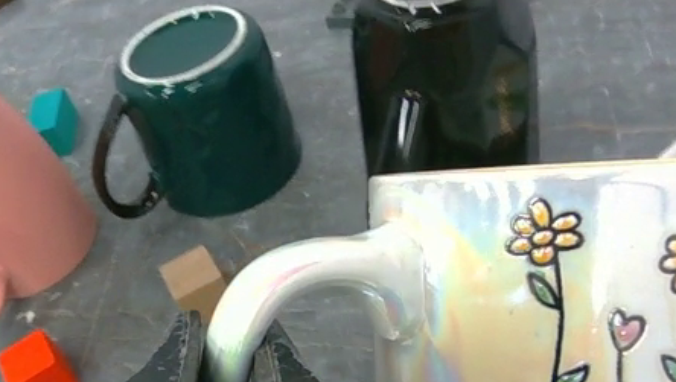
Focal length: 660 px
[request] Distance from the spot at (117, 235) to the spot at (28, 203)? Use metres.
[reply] 0.060m
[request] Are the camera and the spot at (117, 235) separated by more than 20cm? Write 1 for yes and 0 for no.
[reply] 1
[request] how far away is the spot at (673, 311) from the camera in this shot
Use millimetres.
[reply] 108mm
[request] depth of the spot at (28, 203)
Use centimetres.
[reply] 32.7cm
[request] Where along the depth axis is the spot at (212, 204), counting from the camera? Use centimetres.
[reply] 36.1cm
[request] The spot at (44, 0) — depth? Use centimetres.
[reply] 64.4cm
